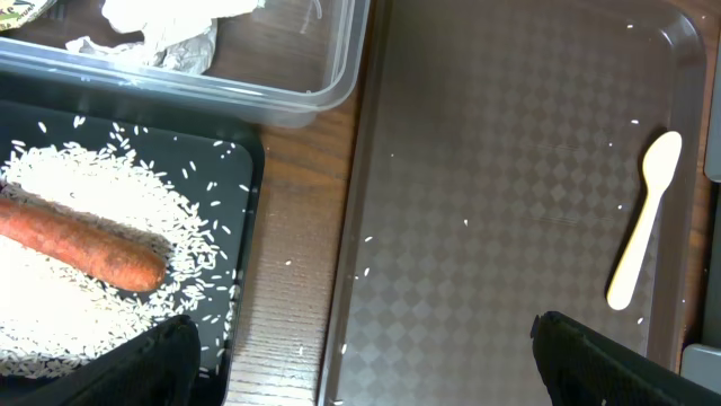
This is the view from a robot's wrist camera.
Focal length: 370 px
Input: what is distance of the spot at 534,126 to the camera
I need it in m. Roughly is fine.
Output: 0.30
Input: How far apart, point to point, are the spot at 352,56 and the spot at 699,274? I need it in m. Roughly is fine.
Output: 0.37
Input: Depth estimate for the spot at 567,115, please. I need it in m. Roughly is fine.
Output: 0.31
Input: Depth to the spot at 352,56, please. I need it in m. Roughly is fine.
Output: 0.17
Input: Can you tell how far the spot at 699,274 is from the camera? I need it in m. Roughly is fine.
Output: 0.33
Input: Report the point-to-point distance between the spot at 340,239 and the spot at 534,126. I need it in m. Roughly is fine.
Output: 0.18
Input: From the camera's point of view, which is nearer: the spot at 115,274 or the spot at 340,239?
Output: spot at 115,274
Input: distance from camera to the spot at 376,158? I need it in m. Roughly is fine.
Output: 0.27
